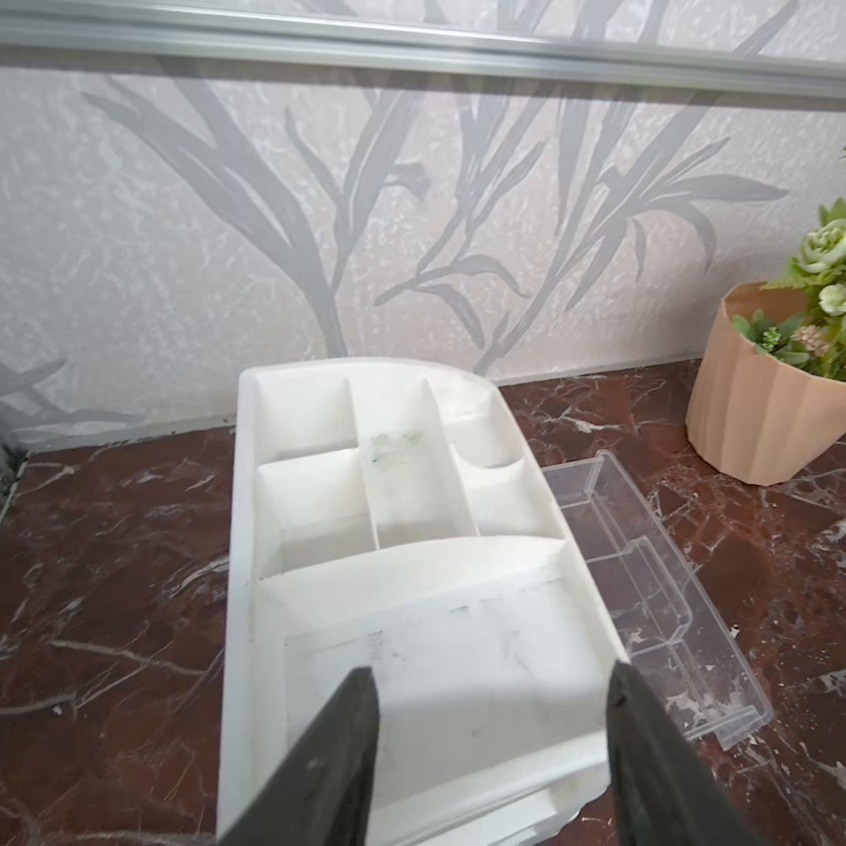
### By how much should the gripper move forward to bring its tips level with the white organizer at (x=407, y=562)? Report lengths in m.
~0.115 m

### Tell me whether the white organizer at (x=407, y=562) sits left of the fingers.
Yep

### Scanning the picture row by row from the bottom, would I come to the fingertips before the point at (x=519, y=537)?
Yep

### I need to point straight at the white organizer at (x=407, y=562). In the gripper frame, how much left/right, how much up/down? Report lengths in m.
0.041 m left; 0.074 m down

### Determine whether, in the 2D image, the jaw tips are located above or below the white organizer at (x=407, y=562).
Below

